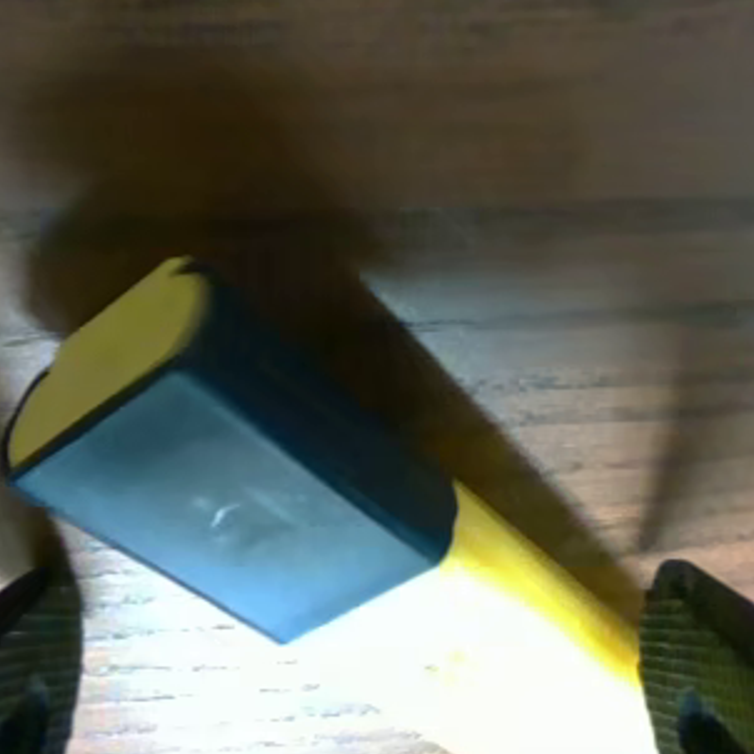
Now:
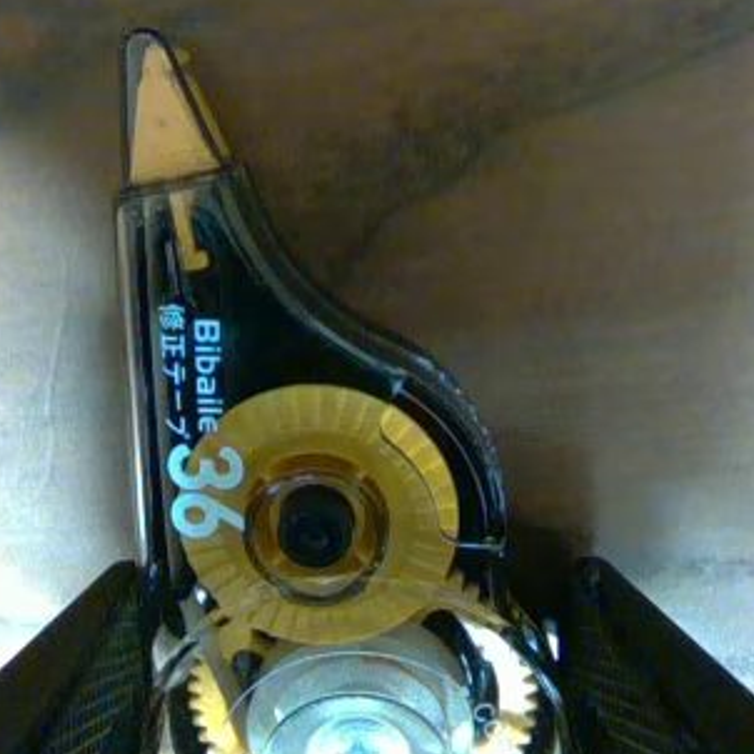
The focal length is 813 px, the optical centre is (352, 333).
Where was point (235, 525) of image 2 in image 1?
out of view
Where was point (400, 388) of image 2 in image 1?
moved
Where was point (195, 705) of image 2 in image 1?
moved
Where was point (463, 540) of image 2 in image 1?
moved
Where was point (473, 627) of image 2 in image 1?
out of view
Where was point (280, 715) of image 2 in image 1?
out of view
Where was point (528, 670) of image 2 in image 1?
moved
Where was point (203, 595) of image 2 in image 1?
moved
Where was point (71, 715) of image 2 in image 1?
on the gripper
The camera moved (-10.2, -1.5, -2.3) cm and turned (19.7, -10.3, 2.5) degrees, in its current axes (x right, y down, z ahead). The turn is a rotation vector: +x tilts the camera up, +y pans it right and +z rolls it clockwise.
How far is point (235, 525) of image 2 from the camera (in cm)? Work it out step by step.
Same point in image 1: out of view, so can't triangulate
Estimated depth ≈ 7.9 cm
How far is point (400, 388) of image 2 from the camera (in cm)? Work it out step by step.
Same point in image 1: it moved, so can't triangulate
Estimated depth ≈ 8.0 cm
